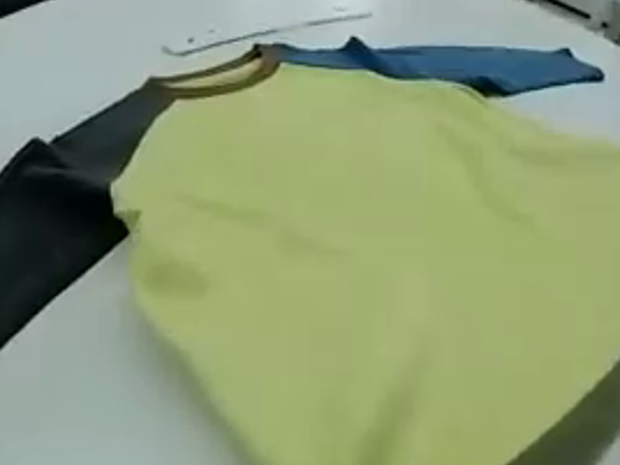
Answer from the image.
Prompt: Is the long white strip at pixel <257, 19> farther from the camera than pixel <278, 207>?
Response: Yes.

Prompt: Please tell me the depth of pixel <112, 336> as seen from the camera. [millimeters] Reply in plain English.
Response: Pixel <112, 336> is at a depth of 228 mm.

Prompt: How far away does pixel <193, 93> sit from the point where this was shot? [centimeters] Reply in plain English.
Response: Measured from the camera, pixel <193, 93> is 42.1 cm away.

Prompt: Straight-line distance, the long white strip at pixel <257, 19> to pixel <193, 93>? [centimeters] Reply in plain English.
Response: The direct distance between the long white strip at pixel <257, 19> and pixel <193, 93> works out to 24.8 cm.

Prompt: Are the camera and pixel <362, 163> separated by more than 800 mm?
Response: No.

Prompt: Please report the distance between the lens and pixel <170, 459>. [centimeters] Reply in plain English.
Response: Pixel <170, 459> appears at a camera distance of 18.1 cm.

